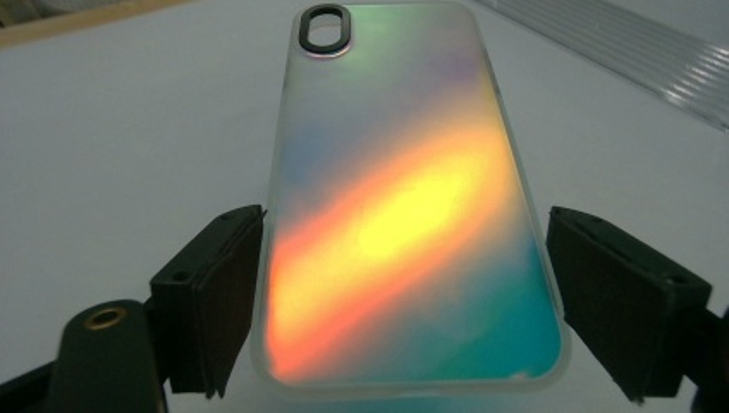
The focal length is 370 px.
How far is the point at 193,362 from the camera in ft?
0.22

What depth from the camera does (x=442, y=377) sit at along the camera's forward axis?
7.7 cm

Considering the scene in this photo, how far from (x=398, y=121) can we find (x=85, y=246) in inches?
6.06

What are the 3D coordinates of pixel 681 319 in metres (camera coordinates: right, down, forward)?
(0.054, 0.019, 0.064)

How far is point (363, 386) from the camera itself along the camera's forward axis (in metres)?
0.08

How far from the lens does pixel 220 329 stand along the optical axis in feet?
0.24

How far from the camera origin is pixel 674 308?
0.207 feet

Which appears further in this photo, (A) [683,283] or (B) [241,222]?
(B) [241,222]

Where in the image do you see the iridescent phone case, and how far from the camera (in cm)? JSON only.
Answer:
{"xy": [404, 214], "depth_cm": 9.3}

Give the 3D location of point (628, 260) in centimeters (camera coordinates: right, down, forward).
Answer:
(5.1, 1.1, 7.2)

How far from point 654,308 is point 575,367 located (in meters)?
0.08

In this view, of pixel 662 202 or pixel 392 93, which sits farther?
pixel 662 202

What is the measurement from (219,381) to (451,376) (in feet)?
0.15

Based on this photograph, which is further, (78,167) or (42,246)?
(78,167)

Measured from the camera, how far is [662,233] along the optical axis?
0.556ft

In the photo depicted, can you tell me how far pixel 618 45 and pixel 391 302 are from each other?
30.0cm

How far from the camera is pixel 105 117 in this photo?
226 mm

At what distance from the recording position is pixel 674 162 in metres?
0.20
